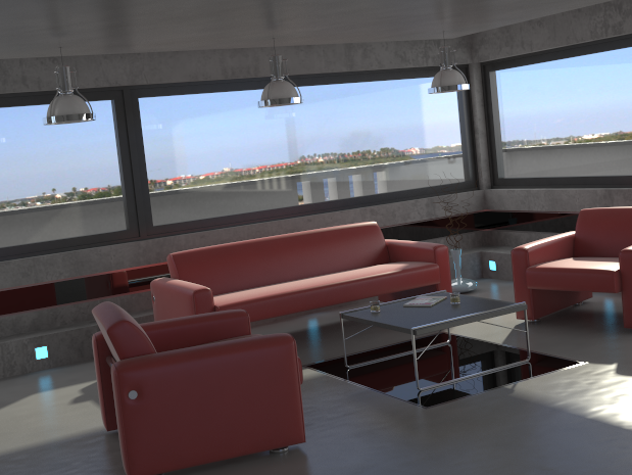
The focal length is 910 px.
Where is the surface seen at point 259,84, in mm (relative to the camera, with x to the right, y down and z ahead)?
(-583, -1591, 9356)

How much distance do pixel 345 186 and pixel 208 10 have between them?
4500 mm

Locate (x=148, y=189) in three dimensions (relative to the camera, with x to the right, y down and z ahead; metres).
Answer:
(-1.64, -0.47, 8.81)

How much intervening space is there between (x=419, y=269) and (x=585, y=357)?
2.02 metres

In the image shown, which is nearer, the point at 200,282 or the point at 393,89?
the point at 200,282

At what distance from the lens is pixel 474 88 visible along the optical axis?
10.7 metres

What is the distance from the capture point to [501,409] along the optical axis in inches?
221

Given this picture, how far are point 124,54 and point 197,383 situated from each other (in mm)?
4521

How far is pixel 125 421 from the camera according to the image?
4867 millimetres

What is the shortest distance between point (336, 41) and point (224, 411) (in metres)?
4.35

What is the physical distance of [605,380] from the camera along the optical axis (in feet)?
19.7

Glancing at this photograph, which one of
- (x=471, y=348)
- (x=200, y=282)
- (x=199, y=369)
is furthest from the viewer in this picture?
(x=200, y=282)

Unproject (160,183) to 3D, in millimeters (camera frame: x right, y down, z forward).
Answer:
(-1536, -536, 8923)

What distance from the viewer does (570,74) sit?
378 inches

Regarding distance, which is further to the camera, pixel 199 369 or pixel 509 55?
pixel 509 55

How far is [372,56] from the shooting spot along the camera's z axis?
9.92 m

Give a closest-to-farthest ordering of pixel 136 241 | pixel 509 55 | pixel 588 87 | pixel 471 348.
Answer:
pixel 471 348, pixel 136 241, pixel 588 87, pixel 509 55

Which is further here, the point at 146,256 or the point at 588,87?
the point at 588,87

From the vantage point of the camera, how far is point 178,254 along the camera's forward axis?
8.11 m

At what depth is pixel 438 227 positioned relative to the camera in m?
10.5

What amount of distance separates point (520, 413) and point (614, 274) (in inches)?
82.4

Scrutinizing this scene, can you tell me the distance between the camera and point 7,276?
318 inches

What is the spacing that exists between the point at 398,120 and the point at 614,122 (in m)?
2.36
